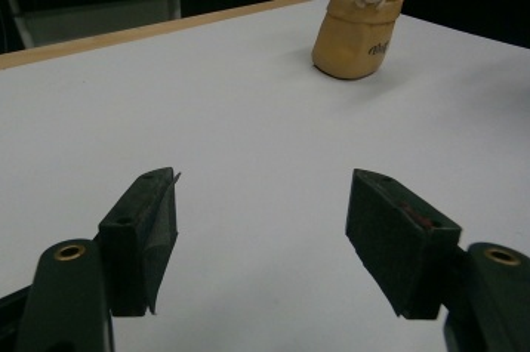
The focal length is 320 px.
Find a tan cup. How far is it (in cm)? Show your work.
Position in the image: (356, 28)
Edge pixels: (323, 23), (388, 45)
Size in the image = √((388 − 323)² + (45 − 23)²) = 69 px
Actual size ≈ 7.3 cm
Depth = focal length × actual size ÷ size in the image = 320 × 7.3 ÷ 69 = 33.9 cm
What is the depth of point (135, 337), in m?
0.15
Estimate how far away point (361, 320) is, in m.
0.16
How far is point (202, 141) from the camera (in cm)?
26.5
